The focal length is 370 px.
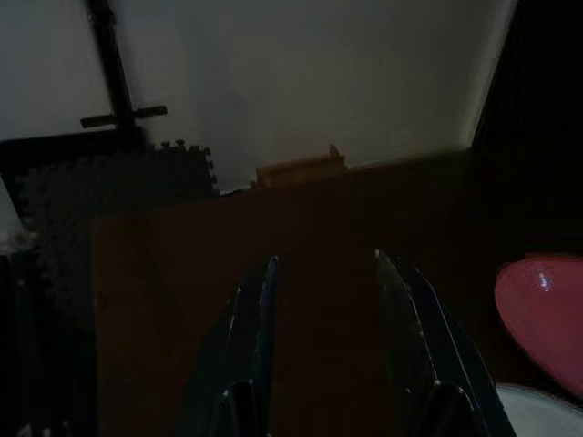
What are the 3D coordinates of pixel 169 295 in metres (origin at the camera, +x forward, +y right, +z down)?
(0.403, -0.142, 0.084)

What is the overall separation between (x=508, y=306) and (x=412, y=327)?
0.378 m

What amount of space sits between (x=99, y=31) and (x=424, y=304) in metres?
1.163

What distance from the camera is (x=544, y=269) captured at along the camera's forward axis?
450mm

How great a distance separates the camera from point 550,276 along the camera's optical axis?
441 mm

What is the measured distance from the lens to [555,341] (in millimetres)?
364

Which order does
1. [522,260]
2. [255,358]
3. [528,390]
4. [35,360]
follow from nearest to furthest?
[255,358], [528,390], [522,260], [35,360]

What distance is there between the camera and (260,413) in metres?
0.070

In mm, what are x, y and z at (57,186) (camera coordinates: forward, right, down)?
(1052, -693, -91)

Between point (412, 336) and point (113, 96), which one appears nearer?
point (412, 336)

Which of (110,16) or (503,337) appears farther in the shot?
(110,16)

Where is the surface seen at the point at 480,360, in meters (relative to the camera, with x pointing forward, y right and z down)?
(0.072, 0.034, 0.027)

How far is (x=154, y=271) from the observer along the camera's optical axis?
0.432 meters

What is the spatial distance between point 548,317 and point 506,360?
0.087 metres

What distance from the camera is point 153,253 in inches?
18.03

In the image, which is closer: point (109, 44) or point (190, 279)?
point (190, 279)

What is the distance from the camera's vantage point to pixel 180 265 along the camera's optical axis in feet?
1.444

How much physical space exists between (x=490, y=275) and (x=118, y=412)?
0.409 metres

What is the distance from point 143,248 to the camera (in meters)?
0.466

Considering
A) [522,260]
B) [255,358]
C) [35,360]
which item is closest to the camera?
[255,358]

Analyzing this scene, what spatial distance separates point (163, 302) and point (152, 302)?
12 mm

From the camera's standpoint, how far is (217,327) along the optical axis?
0.079 metres

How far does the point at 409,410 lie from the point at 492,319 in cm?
36.5
